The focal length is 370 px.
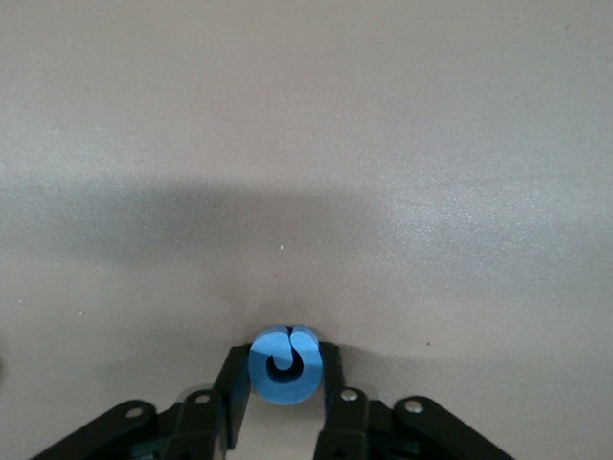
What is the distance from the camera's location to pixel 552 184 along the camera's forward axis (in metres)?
0.154

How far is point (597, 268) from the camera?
154 millimetres

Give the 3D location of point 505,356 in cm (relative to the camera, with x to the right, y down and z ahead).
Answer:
(8.4, 5.3, 15.7)

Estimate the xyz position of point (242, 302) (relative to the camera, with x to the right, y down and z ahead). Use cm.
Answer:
(-2.8, 3.0, 15.9)

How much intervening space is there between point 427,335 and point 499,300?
34mm

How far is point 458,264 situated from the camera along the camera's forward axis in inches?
6.15

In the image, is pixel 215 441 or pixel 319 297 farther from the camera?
pixel 319 297

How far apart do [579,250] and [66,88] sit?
23.0cm

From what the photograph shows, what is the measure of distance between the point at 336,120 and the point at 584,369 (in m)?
0.149

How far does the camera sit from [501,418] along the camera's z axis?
0.516ft

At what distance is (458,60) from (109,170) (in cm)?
15.6

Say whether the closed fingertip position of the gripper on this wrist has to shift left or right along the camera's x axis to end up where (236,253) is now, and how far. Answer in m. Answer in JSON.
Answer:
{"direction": "left", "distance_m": 0.020}

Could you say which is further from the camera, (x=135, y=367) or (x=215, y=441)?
(x=135, y=367)

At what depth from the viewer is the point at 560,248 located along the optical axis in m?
0.155

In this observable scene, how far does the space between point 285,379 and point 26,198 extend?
0.137 meters

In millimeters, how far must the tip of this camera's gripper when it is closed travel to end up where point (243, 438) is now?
35

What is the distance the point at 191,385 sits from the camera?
0.527 feet

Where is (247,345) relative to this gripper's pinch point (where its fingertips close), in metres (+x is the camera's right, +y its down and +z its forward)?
(-0.015, -0.011, -0.005)

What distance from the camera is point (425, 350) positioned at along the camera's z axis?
15.7 cm

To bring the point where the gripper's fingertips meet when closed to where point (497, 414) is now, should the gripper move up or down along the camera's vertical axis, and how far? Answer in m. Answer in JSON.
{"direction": "down", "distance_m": 0.019}

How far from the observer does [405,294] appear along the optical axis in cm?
15.7

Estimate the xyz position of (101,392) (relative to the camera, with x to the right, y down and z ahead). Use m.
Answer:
(-0.092, 0.071, 0.162)

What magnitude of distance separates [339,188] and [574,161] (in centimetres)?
9.9

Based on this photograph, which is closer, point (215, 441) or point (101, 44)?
point (215, 441)

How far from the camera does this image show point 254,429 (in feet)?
0.526
